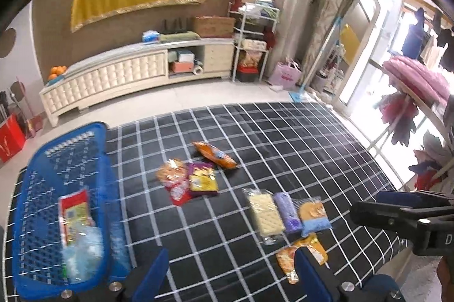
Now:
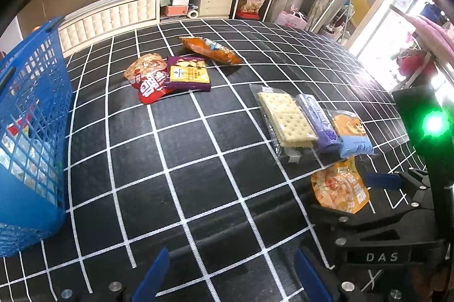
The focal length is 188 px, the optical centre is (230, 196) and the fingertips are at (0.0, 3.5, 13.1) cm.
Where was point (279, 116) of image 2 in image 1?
[260, 215]
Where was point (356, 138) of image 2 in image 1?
[316, 219]
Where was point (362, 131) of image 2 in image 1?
[322, 213]
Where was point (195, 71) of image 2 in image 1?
[207, 180]
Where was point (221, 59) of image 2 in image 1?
[224, 165]
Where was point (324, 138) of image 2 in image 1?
[290, 227]
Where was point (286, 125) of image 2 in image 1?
[264, 222]
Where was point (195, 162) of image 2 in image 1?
[210, 248]
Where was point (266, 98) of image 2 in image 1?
[253, 201]
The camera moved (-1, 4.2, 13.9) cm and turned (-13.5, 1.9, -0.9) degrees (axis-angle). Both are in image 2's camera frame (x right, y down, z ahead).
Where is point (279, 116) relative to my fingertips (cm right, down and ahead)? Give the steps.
Match in image 1: (260, 215)
Lens distortion: too large to triangulate
Depth by eye ≈ 18.0 cm
Right of the camera ≈ 5.1 cm
Down from the camera ≈ -8.5 cm
From the fingertips = (right, down, depth) - fingertips = (5.1, -8.5, 18.0) - (0.0, 3.5, 13.1) = (5.1, -12.0, 4.9) cm
If I closed now, would that point be between the fingertips? no
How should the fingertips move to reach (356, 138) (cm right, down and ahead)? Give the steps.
Match in image 1: (316, 219)
Lens distortion: too large to triangulate
Depth by eye ≈ 18.7 cm
Right of the camera ≈ 15.8 cm
Down from the camera ≈ -7.4 cm
From the fingertips = (right, down, depth) - fingertips = (15.8, -7.4, 18.7) - (0.0, 3.5, 13.1) = (15.8, -10.9, 5.6) cm
If I closed now, would that point be between the fingertips? no
